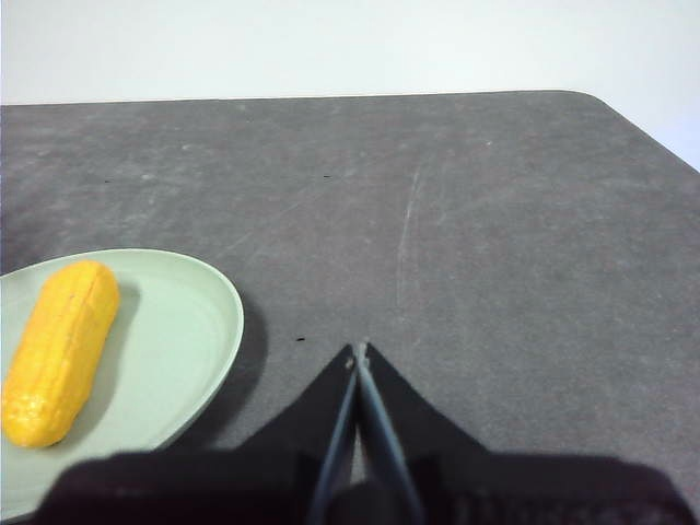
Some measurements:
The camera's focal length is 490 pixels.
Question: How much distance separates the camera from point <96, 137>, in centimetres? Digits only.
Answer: 61.8

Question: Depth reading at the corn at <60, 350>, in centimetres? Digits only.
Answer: 25.2

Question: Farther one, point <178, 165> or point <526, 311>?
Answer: point <178, 165>

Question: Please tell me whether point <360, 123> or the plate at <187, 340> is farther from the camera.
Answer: point <360, 123>

